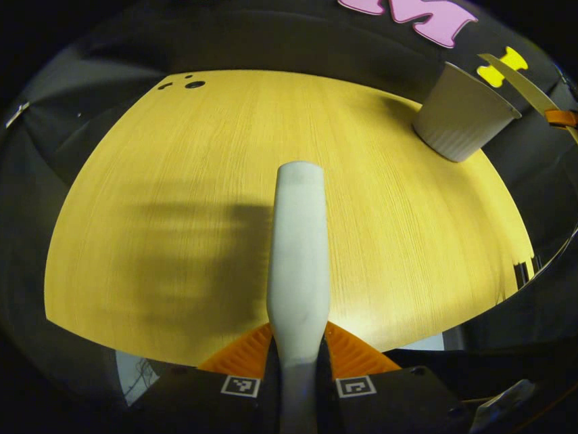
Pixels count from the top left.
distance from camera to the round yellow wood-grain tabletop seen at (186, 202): 0.25m
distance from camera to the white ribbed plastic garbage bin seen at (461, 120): 0.30m
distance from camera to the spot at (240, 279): 0.21m
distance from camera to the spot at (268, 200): 0.27m
